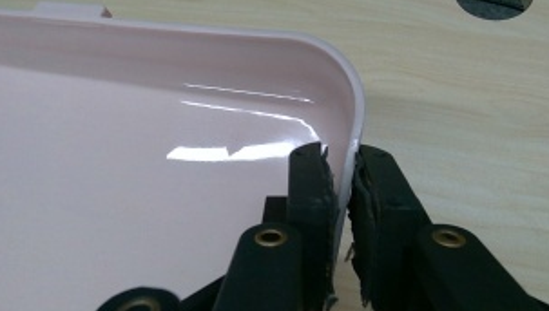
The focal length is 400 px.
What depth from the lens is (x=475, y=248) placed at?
64mm

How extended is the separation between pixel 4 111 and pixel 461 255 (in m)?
0.24

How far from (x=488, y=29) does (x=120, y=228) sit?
0.24 meters

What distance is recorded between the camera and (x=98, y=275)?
18.5 centimetres

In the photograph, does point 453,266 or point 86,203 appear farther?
point 86,203

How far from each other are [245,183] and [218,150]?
21 millimetres

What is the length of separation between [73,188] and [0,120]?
6.2cm

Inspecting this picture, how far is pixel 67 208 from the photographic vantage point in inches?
7.82

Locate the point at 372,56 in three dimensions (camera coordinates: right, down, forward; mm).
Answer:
(63, -64, 249)

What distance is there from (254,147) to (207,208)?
0.03 meters

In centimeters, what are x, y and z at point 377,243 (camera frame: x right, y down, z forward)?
(2.0, 1.7, 7.4)

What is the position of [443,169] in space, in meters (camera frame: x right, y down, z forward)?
(0.093, 0.008, 0.212)

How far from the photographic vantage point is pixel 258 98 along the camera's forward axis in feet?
0.60

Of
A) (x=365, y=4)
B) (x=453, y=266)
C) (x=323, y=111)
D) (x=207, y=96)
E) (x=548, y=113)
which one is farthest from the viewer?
(x=365, y=4)

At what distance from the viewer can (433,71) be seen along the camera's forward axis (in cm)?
23.6

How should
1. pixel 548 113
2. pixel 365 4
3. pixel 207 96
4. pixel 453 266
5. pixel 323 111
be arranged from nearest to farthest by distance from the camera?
pixel 453 266 → pixel 323 111 → pixel 207 96 → pixel 548 113 → pixel 365 4

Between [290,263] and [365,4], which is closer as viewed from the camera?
[290,263]

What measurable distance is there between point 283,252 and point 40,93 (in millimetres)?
201

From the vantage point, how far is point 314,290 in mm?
78

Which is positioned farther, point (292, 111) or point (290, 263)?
point (292, 111)

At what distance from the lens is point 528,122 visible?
21.1cm

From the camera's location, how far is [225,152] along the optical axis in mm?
181

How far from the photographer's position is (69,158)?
0.20m
